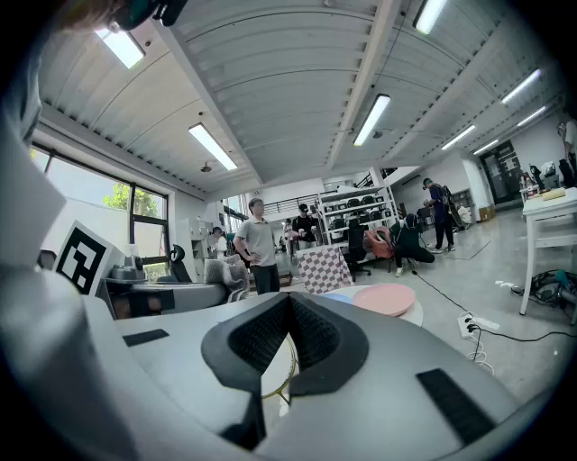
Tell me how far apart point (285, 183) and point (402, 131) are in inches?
124.98

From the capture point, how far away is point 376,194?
3.41 meters

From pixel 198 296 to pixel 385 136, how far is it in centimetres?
383.9

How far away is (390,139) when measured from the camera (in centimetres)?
248.4

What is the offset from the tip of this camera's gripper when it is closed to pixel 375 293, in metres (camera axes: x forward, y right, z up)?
(0.408, 0.389, -0.253)

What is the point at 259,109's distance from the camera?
61.06 inches

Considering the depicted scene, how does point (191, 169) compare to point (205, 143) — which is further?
point (191, 169)

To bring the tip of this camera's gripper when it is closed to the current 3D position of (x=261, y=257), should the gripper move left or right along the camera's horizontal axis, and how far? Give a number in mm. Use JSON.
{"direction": "left", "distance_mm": 322}

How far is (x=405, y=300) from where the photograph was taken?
0.39 m

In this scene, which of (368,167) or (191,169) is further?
(368,167)

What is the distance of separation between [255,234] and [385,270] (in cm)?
239.3

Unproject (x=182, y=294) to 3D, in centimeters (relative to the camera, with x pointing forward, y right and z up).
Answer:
(10.6, -10.6, -6.9)

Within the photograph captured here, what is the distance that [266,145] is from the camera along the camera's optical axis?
93.73 inches

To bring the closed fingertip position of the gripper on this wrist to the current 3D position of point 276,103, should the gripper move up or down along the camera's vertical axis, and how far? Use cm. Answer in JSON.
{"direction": "up", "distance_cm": 173.6}

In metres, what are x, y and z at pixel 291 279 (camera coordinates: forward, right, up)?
(3.040, 0.041, -1.255)

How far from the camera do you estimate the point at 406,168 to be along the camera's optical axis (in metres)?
3.88

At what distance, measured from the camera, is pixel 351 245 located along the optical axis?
8.261ft

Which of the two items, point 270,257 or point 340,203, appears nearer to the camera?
point 270,257

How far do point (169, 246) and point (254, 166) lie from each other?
268.7 cm

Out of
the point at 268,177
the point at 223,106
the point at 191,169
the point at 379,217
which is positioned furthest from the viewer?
the point at 268,177

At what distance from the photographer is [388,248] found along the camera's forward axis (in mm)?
2127

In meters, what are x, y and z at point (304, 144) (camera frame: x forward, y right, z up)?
(2.556, 0.295, 1.667)

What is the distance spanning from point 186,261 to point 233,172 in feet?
7.46

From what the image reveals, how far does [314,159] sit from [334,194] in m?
1.05

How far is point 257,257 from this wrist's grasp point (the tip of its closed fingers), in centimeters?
147.6

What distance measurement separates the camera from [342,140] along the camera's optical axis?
234.0 centimetres

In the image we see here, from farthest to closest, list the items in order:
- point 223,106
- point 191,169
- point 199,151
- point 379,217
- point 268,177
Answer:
point 268,177
point 379,217
point 191,169
point 199,151
point 223,106
